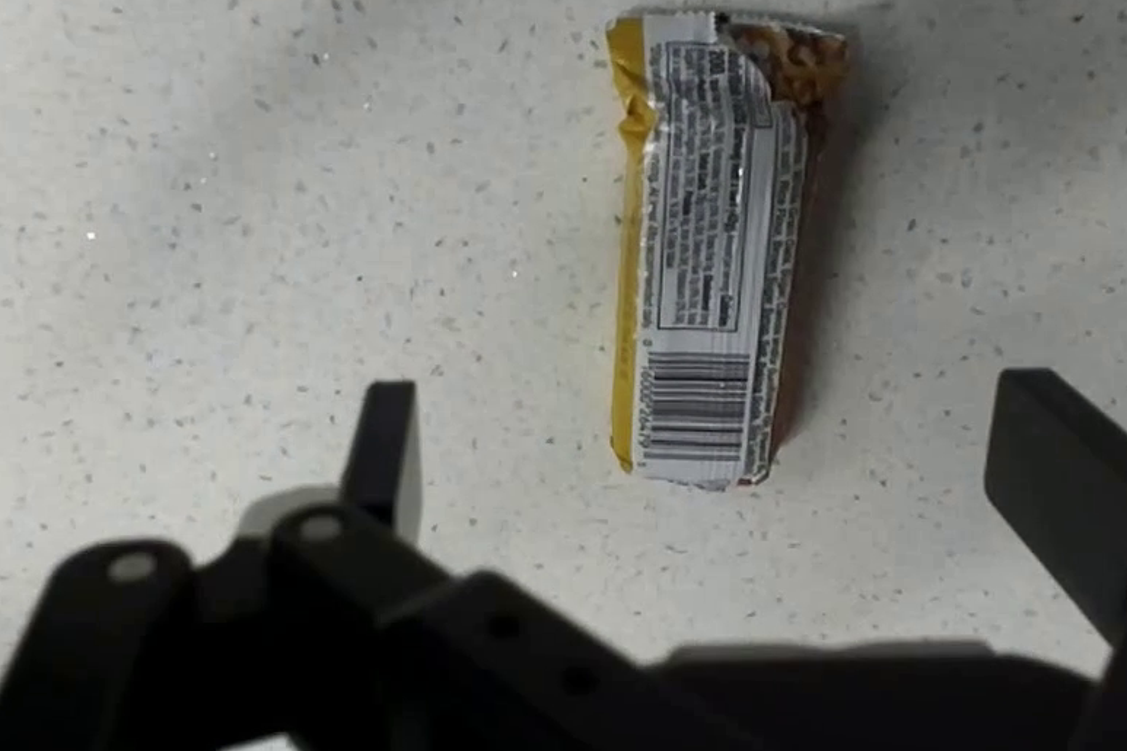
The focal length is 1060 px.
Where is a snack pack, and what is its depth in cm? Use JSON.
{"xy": [706, 266], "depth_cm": 24.9}
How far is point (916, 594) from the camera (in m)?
0.323
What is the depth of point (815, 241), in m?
0.275
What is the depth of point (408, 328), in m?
0.287
